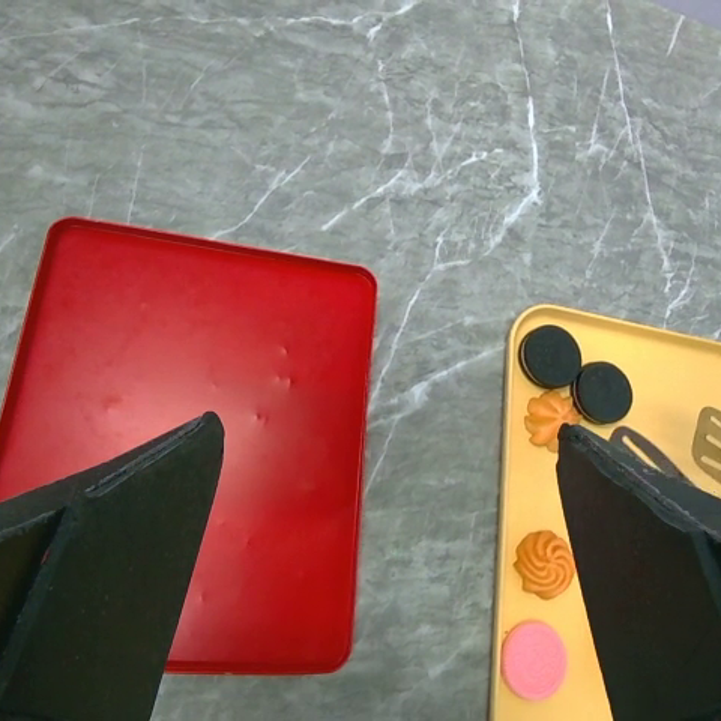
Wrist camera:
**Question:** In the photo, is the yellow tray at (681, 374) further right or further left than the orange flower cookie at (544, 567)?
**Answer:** right

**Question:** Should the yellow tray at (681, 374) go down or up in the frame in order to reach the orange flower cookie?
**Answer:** down

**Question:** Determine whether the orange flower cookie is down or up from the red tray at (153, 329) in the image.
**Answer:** down

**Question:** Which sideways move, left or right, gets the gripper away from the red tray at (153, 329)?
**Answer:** right

